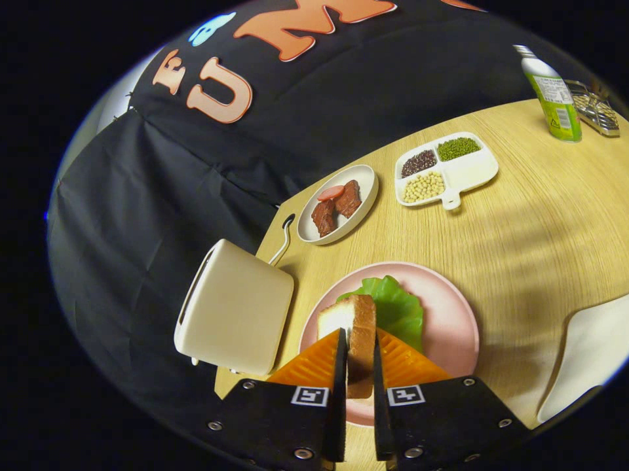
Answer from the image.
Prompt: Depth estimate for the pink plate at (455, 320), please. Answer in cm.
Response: 13.2 centimetres

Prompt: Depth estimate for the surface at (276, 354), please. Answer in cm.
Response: 29.5 centimetres

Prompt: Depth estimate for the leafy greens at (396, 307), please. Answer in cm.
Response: 17.4 centimetres

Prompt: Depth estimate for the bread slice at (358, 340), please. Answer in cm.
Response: 11.2 centimetres

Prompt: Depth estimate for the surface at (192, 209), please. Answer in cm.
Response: 96.2 centimetres

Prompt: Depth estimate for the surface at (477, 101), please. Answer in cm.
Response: 29.0 centimetres

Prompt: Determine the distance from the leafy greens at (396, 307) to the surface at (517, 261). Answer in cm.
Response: 12.6 centimetres

